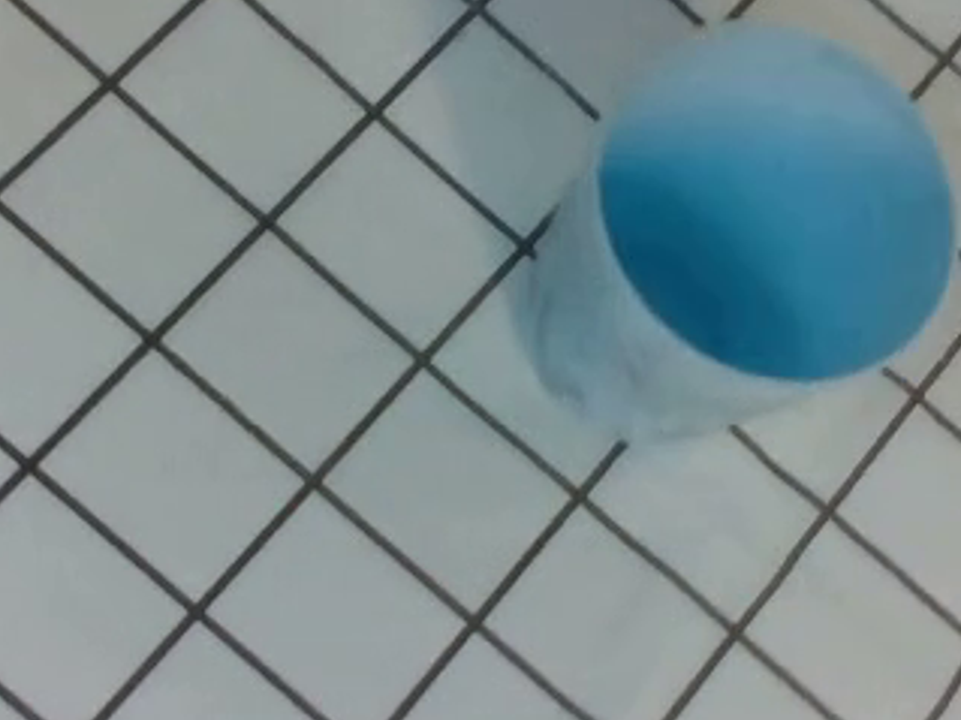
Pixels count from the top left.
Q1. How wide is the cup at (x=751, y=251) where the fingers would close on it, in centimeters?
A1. Somewhere near 7.4cm.

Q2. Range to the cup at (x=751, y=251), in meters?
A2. I'd estimate 0.425m.

